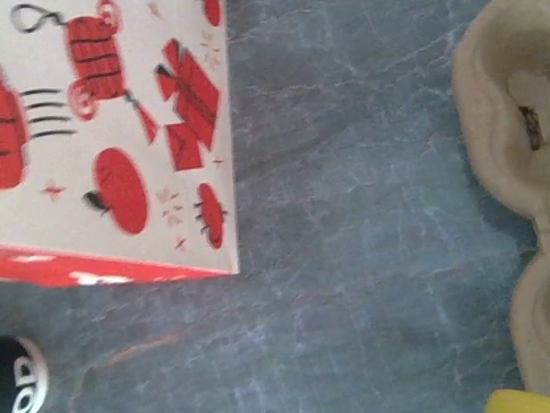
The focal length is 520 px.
the surface at 209,389 distance to camera	30.9cm
nearer item, the paper bag at pixel 20,106 vs the surface at 350,21	The paper bag at pixel 20,106
the surface at 118,106 z-depth	22.4cm
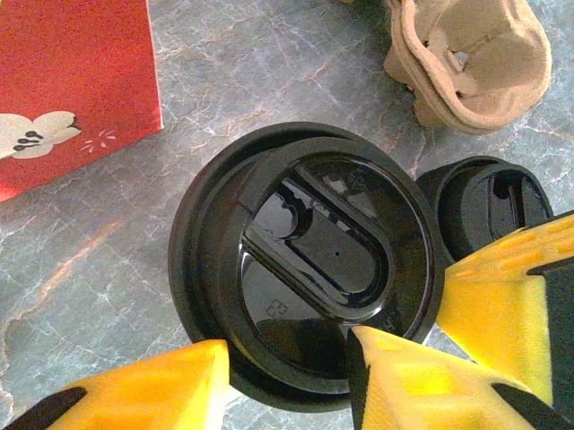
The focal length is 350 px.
the red bag at pixel 72,81 distance to camera	12.1cm
nearer item, the surface at 277,227 vs the surface at 203,376	The surface at 203,376
the surface at 134,277 z-depth	19.4cm
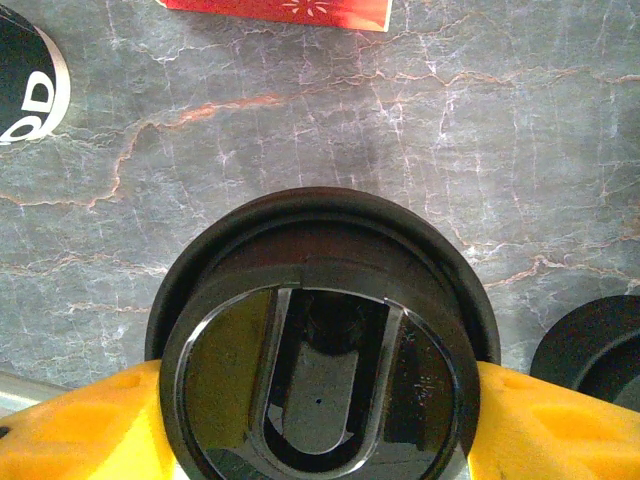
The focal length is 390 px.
the takeout coffee at pixel 318,350 distance to camera	8.2cm
nearer item, the surface at 346,415 vs the surface at 621,377	The surface at 346,415
the surface at 324,126 z-depth	19.5cm
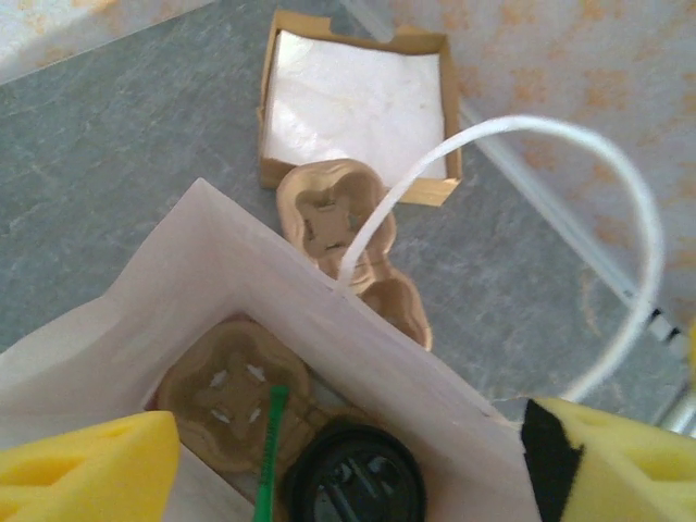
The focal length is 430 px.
the takeout coffee at pixel 356,481 distance to camera	26.2cm
nearer item, the green stirrer at pixel 270,458 vs the brown pulp carrier at pixel 226,393	The green stirrer
the white paper bag at pixel 251,261 z-depth	20.5cm
